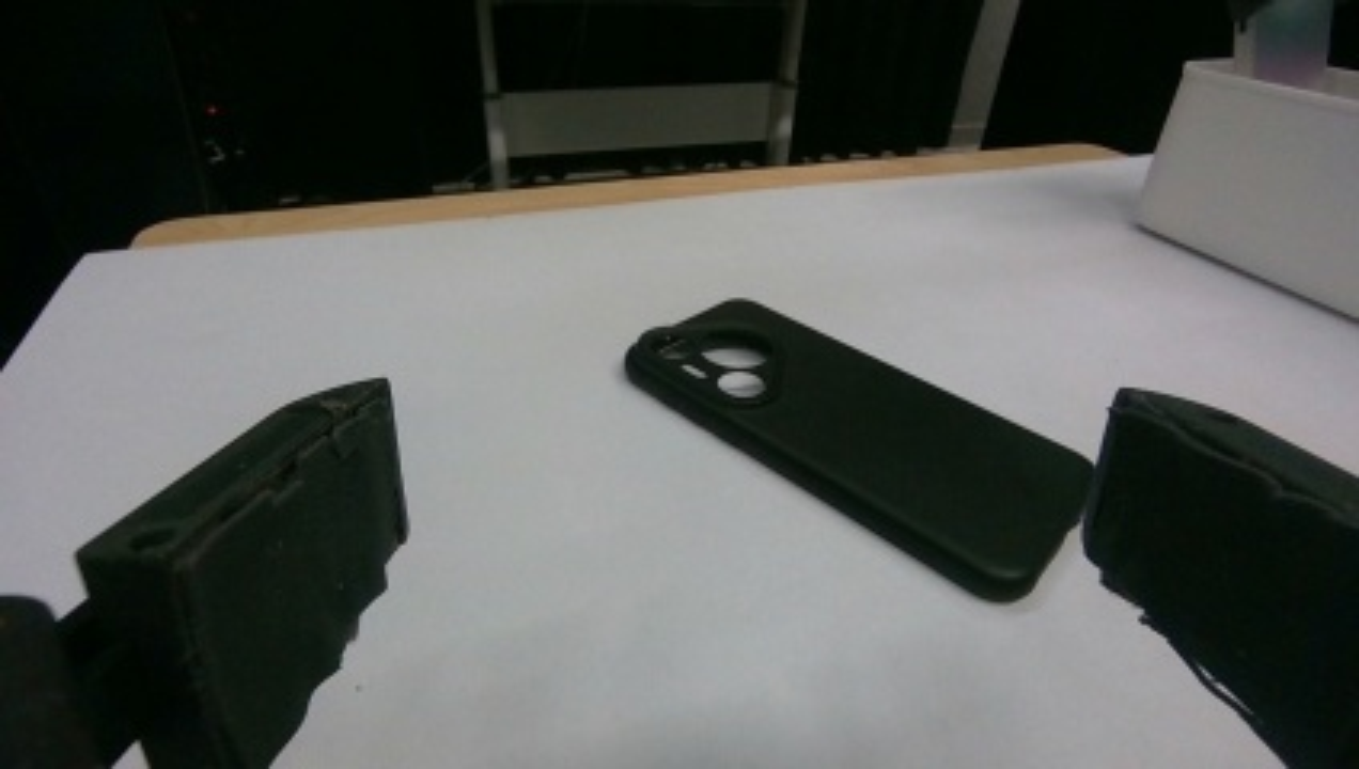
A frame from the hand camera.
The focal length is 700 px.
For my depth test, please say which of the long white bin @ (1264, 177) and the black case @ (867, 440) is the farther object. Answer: long white bin
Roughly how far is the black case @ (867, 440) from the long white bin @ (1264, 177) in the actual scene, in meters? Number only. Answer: 0.307
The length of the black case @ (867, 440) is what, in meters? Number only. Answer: 0.159
